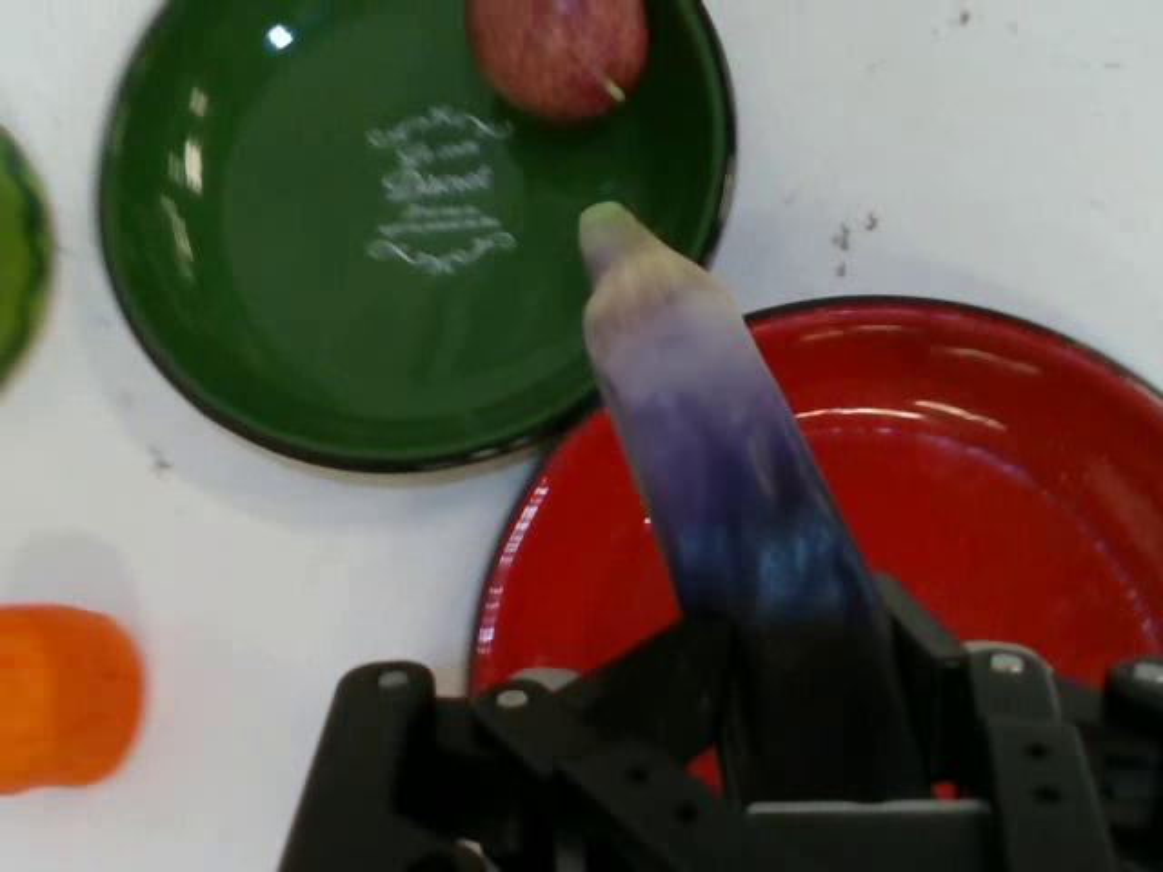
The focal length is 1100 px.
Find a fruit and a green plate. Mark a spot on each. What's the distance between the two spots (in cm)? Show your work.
Fruit: at (555, 51), depth ~ 36.4 cm
Green plate: at (364, 329), depth ~ 39.8 cm
Difference across the image ~ 11.3 cm
Depth difference = 39.8 - 36.4 = 3.4 cm
Straight-line distance = sqrt(difference across the image**2 + depth difference**2) = sqrt(11.3**2 + 3.4**2) = 11.8 cm
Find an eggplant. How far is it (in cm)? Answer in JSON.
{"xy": [729, 493], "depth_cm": 17.2}
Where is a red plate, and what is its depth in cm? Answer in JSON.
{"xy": [1016, 493], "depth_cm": 35.2}
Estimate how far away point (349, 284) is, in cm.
40.3
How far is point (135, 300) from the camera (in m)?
0.382
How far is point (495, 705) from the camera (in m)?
0.130
